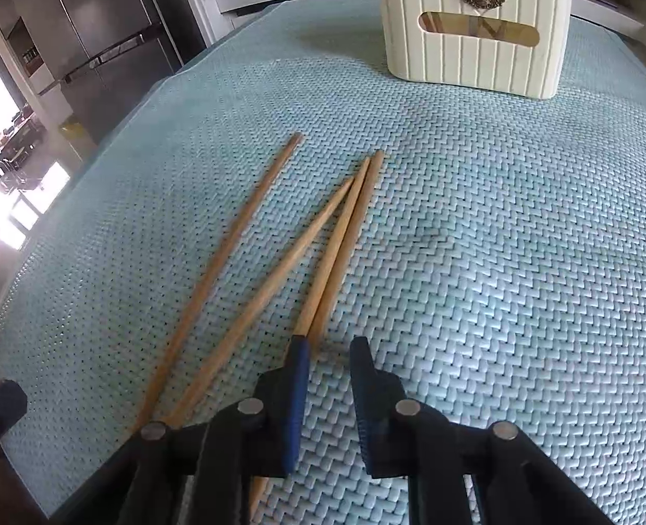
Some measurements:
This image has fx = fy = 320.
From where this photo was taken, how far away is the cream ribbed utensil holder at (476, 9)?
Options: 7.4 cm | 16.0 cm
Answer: 16.0 cm
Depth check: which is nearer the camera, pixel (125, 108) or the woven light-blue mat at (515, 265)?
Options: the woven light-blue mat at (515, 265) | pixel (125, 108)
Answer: the woven light-blue mat at (515, 265)
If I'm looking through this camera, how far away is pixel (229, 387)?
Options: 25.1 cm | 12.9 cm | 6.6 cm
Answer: 12.9 cm
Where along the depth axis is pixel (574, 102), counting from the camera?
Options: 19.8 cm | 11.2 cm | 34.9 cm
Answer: 19.8 cm
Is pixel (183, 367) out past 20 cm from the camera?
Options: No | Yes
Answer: No
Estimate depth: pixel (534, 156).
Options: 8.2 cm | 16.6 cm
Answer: 16.6 cm
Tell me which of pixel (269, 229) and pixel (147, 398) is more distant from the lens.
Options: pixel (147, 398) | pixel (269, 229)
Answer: pixel (269, 229)
